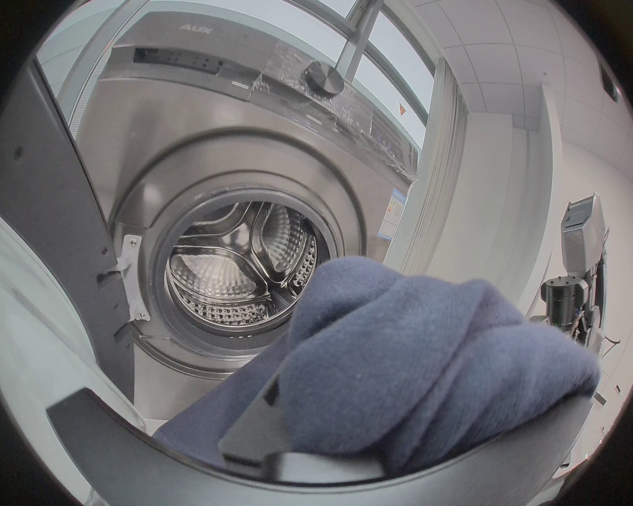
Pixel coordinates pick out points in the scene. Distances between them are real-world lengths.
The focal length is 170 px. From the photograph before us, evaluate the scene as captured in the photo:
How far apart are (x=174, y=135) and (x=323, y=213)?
0.750 ft

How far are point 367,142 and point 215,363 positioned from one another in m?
0.492

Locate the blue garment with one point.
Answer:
(408, 355)

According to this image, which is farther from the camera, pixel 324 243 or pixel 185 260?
pixel 185 260

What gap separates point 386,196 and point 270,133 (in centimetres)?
24.8

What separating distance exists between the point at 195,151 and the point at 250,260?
41.3cm

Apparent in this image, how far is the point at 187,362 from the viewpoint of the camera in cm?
23.9

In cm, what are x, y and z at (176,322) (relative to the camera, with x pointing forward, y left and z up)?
(20.9, 21.5, -10.9)

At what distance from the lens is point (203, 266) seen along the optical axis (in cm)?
46.9

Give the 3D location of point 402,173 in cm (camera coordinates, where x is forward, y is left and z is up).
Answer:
(31.6, -18.3, 16.7)

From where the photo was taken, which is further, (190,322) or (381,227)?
(381,227)

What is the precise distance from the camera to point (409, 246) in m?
1.445

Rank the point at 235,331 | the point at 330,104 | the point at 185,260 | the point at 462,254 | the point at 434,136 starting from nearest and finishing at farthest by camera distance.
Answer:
the point at 330,104, the point at 235,331, the point at 185,260, the point at 434,136, the point at 462,254

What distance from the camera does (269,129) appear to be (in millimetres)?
178

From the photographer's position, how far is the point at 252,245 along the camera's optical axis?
52.2cm

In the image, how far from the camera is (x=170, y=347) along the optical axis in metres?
0.215

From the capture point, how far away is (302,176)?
0.234m

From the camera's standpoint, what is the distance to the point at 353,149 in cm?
24.4
